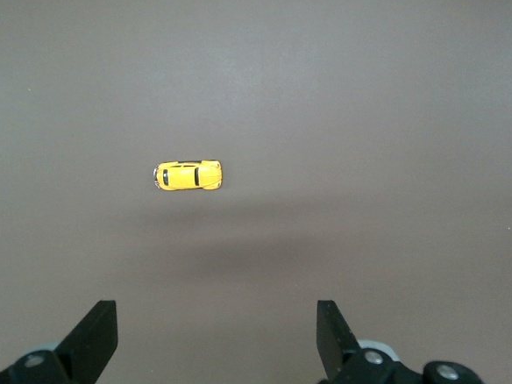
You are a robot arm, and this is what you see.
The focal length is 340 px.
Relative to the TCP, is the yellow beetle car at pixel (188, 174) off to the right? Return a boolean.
False
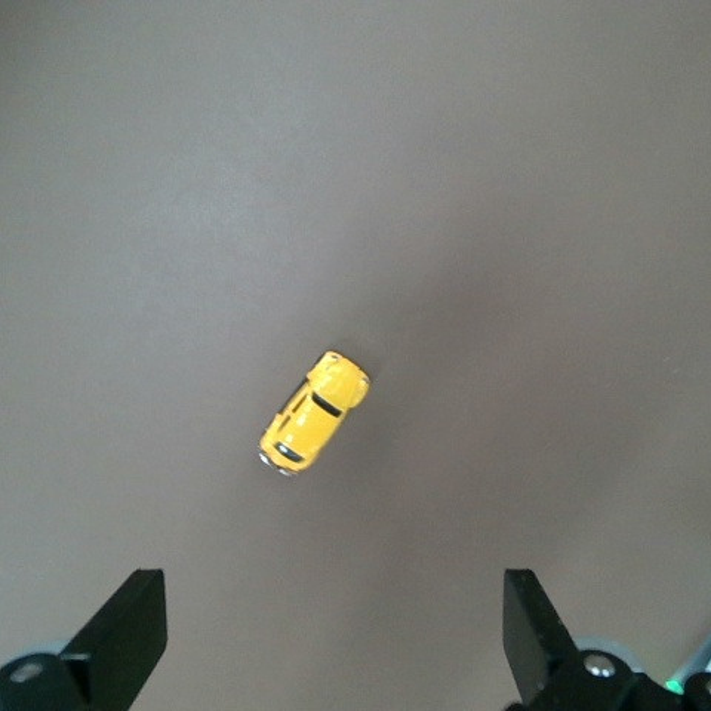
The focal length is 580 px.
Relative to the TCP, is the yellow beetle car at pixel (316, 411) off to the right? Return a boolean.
False
